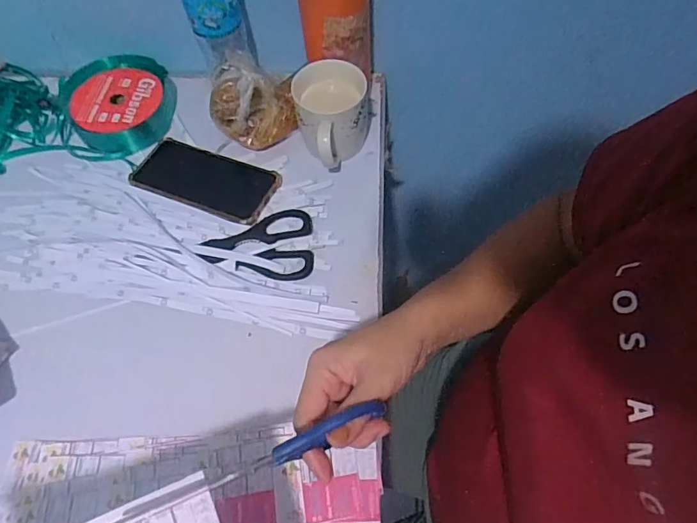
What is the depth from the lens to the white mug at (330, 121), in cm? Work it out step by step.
Edge pixels: (330, 58), (330, 170)
Physical size parallel to the image plane: about 12.9 cm
Apparent size = 170 - 58 = 112 px
Focal length: about 490 px
Depth = focal length * physical size / apparent size = 490 * 12.9 / 112 = 56.4 cm
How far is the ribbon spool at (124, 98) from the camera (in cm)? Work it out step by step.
Edge pixels: (57, 98), (177, 98)
Physical size parallel to the image plane: about 15.3 cm
Apparent size = 177 - 57 = 120 px
Depth = focal length * physical size / apparent size = 490 * 15.3 / 120 = 62.5 cm
